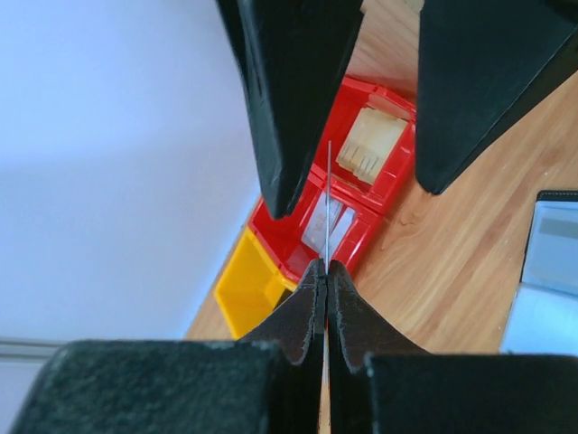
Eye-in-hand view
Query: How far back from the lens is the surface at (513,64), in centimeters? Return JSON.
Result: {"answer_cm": 10.7}
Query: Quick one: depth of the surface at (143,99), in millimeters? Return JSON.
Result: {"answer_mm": 631}
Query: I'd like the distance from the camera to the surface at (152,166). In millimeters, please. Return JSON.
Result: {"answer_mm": 684}
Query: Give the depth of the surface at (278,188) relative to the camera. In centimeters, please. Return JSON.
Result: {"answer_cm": 11.2}
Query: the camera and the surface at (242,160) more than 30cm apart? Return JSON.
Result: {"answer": true}
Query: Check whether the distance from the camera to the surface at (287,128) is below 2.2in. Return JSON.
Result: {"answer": false}
